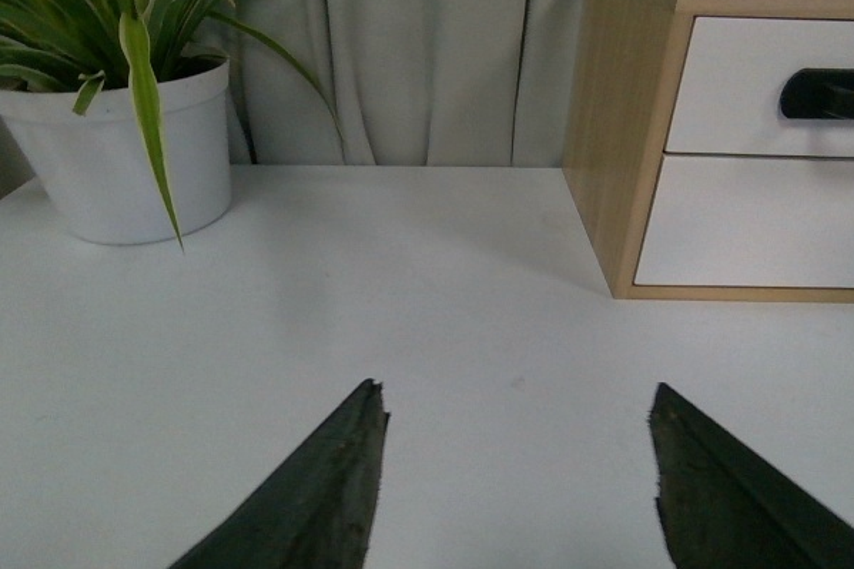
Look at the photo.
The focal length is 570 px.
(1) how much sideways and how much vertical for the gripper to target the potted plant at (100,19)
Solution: 0.254 meters to the left, 0.037 meters up
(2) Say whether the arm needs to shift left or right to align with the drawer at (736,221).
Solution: right
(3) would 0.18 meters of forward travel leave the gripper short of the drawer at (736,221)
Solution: yes
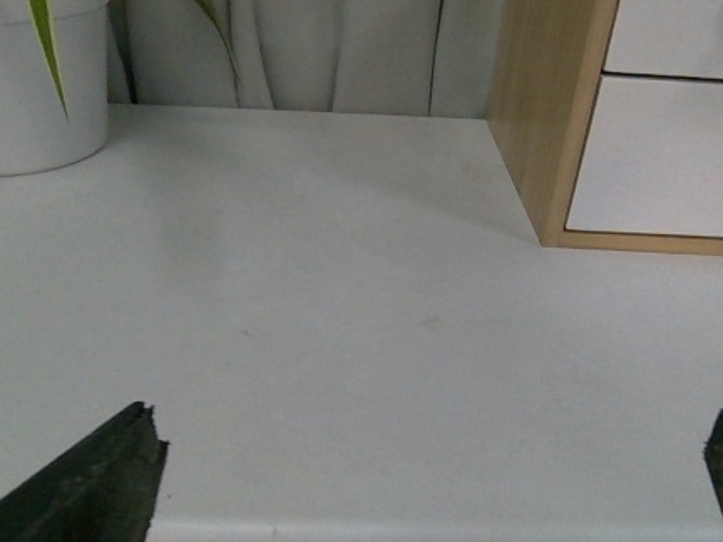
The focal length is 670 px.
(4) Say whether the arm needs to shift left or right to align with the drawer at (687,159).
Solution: right
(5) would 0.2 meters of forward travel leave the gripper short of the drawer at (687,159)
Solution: yes
